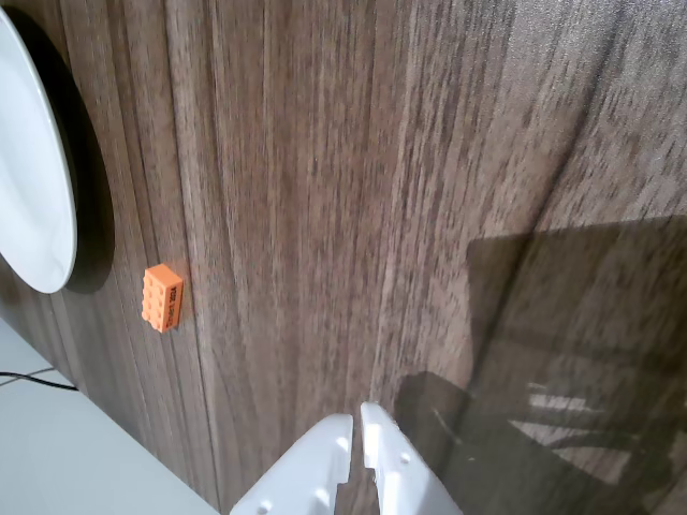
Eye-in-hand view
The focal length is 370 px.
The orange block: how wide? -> 21 mm
